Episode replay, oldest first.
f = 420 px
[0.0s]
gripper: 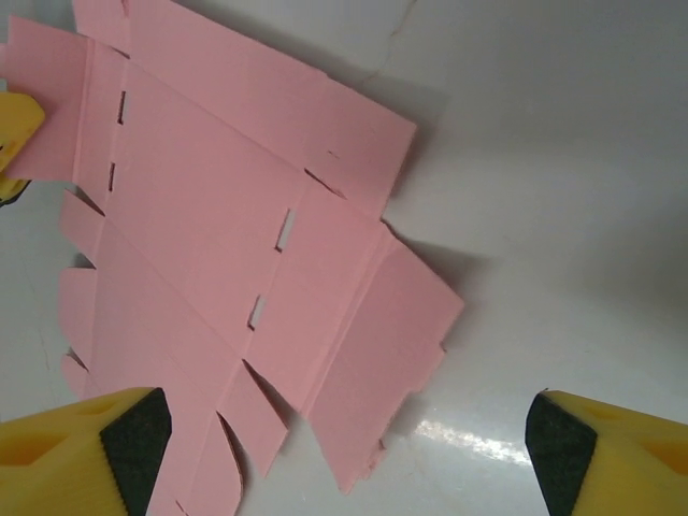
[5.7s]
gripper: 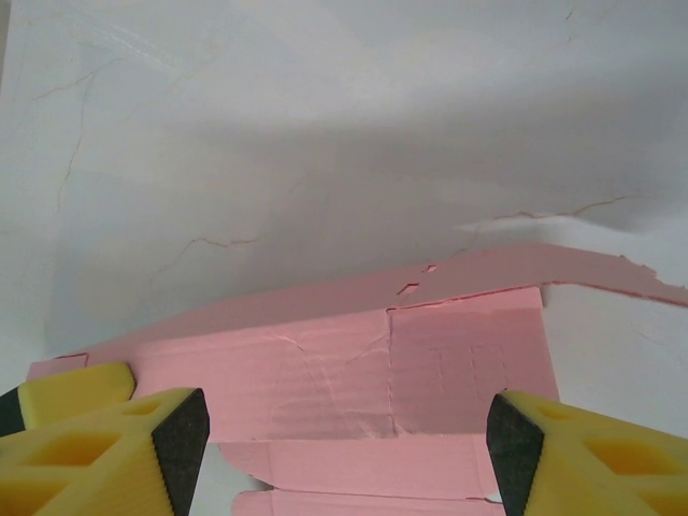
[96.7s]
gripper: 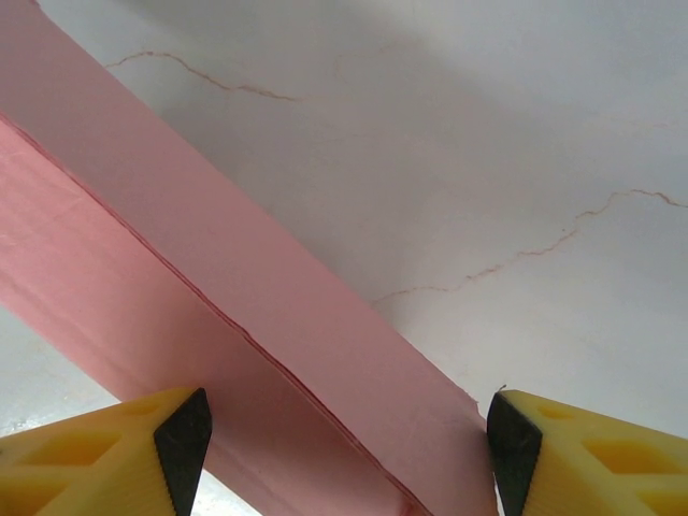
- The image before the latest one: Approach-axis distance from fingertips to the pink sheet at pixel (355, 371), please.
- Approximately 3.4 cm.
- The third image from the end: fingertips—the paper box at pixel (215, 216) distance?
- Looks like 14.4 cm.
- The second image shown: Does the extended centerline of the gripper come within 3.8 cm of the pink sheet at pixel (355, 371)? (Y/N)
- Y
